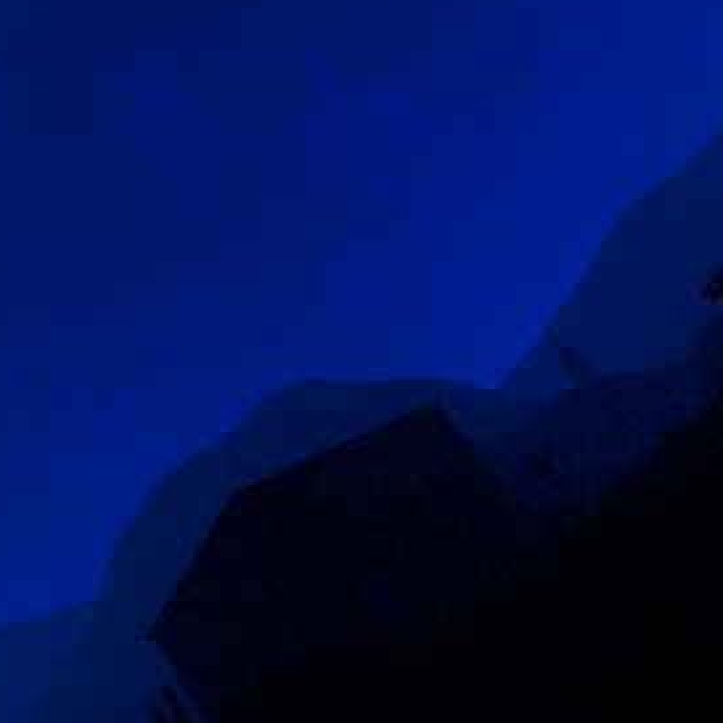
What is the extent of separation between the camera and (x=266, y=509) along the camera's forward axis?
2696 cm

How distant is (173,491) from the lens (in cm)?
7881

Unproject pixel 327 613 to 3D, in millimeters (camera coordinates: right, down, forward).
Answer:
(-963, 6906, 25530)

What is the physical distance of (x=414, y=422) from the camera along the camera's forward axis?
3269 centimetres

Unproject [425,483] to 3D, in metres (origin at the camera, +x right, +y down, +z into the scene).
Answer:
(2.22, 4.08, 30.73)

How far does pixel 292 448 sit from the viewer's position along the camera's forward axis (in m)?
70.4

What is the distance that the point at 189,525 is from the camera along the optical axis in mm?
71118

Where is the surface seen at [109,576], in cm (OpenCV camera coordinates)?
(-2251, 1857, 8100)

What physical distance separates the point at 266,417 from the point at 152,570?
17.1 metres

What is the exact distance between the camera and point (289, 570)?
84.9ft

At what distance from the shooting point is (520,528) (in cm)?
3138

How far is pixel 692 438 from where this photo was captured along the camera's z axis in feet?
71.2

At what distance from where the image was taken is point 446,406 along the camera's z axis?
7269 centimetres
